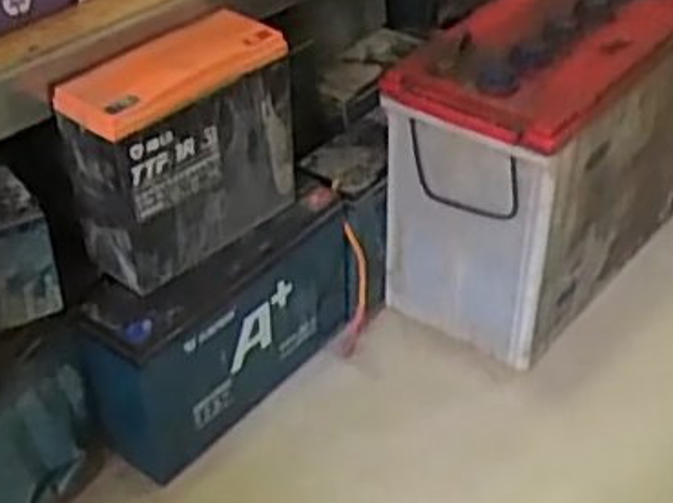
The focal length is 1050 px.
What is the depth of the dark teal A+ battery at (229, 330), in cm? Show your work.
Opposite edges: (97, 414), (341, 200)
Real size ≈ 29.1 cm
Size in pixels = √((341 - 97)² + (414 - 200)²) = 325 px
Distance = focal length × real size / size in pixels = 1050 × 29.1 / 325 = 94.0 cm
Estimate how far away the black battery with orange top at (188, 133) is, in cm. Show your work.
Opposite edges: (68, 179), (290, 73)
Real size ≈ 20.0 cm
Size in pixels = √((290 - 68)² + (179 - 73)²) = 246 px
Distance = focal length × real size / size in pixels = 1050 × 20.0 / 246 = 85.4 cm
